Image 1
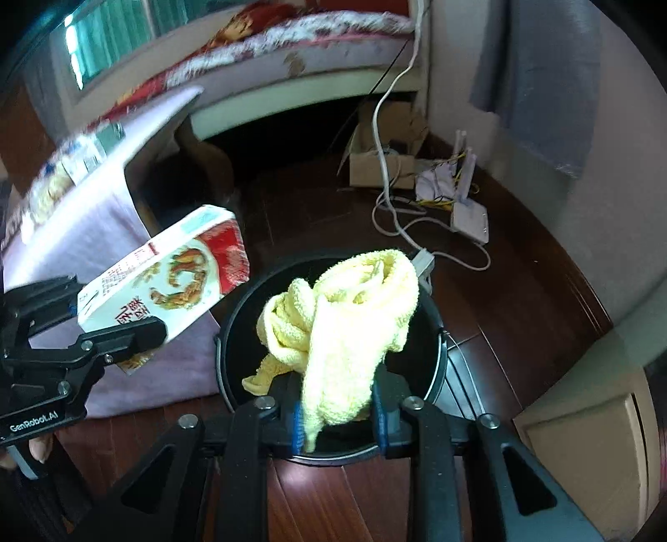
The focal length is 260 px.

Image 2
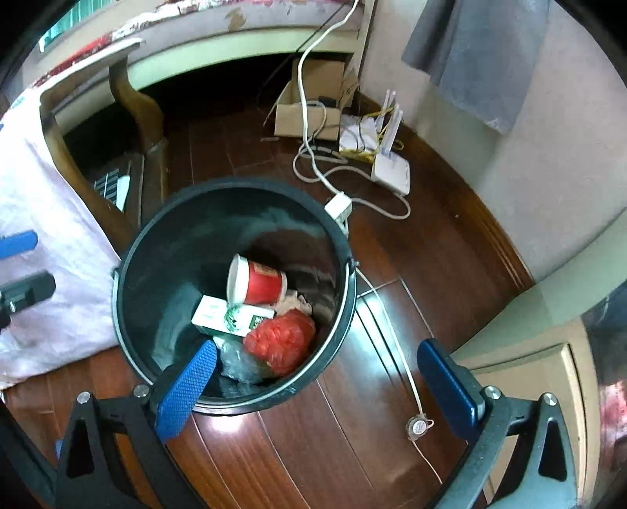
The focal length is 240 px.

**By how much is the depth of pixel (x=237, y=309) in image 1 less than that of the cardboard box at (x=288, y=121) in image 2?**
0.335 meters

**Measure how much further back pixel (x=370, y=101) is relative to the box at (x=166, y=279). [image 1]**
0.619 meters

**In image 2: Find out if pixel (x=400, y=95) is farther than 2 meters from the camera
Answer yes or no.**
no

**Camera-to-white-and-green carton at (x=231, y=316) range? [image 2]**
0.350 meters

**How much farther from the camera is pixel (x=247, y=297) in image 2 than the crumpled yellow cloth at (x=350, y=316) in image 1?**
0.252 meters

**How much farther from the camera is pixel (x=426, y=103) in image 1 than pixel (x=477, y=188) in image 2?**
0.195 meters

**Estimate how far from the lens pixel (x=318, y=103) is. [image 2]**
0.610 meters

